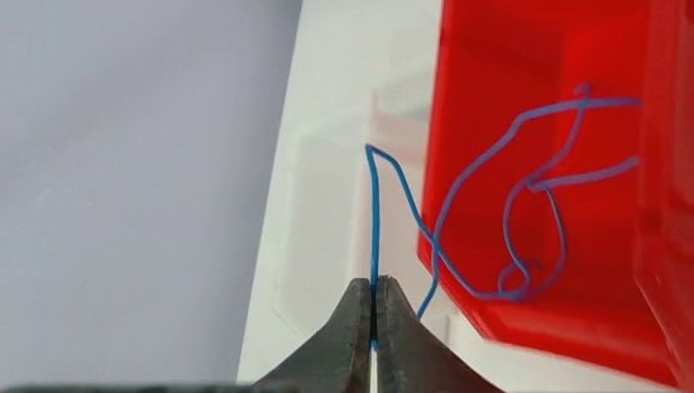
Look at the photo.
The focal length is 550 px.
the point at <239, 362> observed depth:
71.8 cm
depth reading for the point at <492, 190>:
26.8 cm
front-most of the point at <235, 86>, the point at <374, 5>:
the point at <374, 5>
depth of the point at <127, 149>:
65.5 cm
